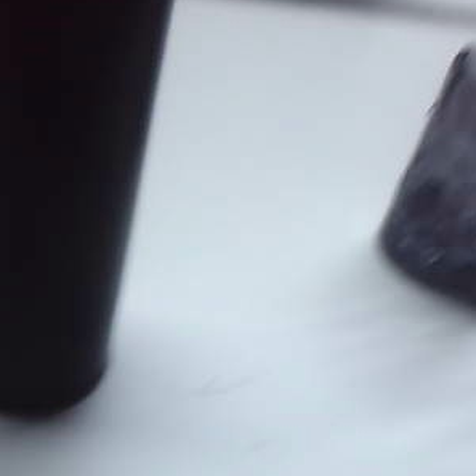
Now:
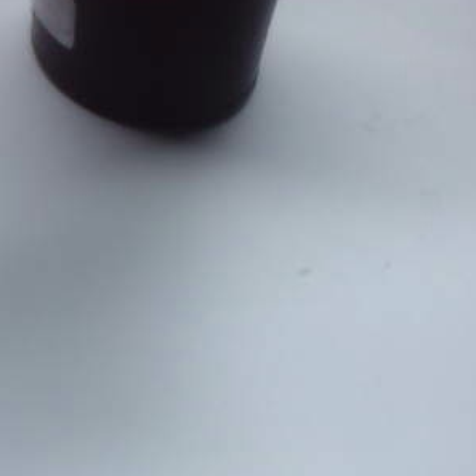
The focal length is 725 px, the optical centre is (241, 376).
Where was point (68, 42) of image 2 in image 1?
out of view
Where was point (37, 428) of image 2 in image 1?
out of view
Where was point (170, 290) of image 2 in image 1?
out of view
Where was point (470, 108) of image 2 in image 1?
[293, 364]
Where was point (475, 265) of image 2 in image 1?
out of view
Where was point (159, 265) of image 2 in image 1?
out of view
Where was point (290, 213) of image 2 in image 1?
out of view
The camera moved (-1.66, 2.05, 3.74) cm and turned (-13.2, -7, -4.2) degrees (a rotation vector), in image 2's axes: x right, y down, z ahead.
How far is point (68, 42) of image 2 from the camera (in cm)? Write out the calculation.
Same point in image 1: out of view, so can't triangulate
Depth by eye ≈ 18.9 cm
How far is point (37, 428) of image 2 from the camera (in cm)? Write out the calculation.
Same point in image 1: out of view, so can't triangulate
Depth by eye ≈ 14.5 cm
